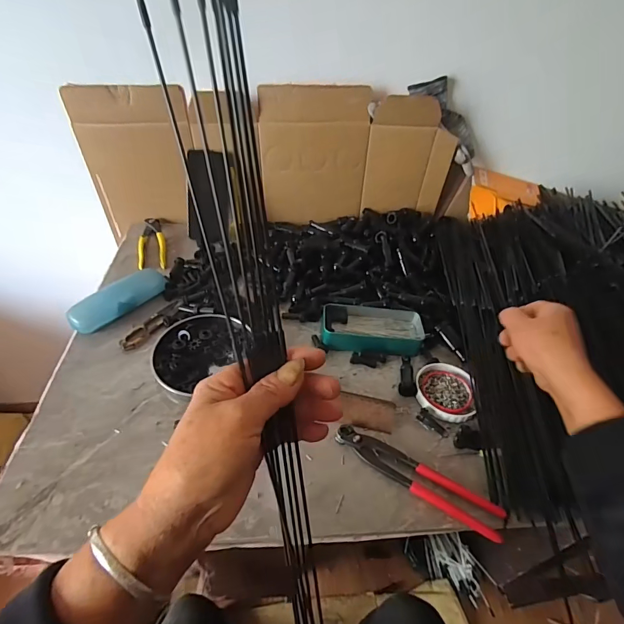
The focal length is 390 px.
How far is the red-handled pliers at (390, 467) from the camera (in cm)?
44.4
